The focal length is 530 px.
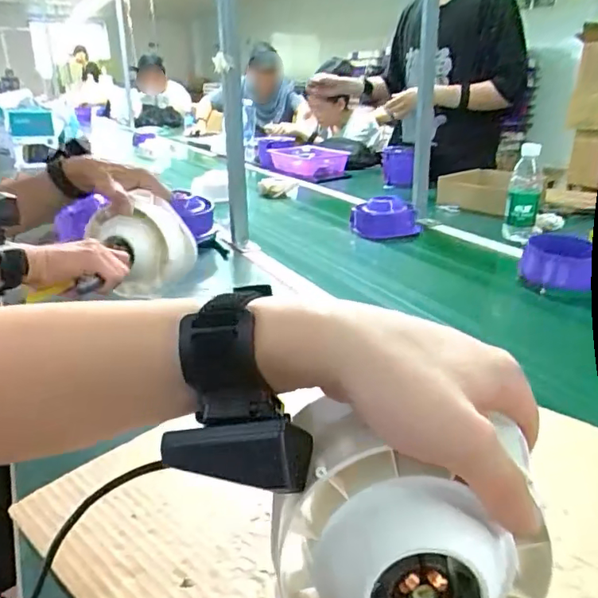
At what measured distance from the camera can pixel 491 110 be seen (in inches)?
65.65

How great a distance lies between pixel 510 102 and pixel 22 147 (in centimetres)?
164.6

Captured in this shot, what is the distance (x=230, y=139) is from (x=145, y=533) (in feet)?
2.82

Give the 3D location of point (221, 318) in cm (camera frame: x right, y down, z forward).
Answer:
(-3.5, 0.9, 24.0)

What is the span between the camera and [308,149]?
1.98 m

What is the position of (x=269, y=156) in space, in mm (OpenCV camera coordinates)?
(-116, -554, 2040)

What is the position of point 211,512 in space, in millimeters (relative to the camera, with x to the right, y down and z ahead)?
(-64, 156, 384)

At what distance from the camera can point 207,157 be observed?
7.682 ft

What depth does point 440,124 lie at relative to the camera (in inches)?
66.02

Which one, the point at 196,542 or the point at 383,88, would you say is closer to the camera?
the point at 196,542

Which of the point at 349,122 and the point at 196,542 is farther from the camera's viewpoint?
the point at 349,122

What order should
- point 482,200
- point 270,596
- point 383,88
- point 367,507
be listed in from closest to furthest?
point 367,507 < point 270,596 < point 482,200 < point 383,88

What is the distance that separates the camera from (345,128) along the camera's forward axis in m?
2.41

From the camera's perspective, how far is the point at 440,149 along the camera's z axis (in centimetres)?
173.0

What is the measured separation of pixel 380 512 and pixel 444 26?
5.534 ft

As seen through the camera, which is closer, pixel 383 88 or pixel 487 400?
pixel 487 400

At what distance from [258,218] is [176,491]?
113.4 centimetres

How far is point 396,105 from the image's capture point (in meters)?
1.57

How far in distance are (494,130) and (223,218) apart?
94.1 centimetres

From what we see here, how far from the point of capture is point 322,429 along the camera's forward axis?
0.905ft

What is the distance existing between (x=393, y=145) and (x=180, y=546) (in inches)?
61.26

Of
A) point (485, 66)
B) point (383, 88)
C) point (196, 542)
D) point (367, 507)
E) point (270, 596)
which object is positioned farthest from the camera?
point (383, 88)

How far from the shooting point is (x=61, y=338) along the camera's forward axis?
26.8 cm
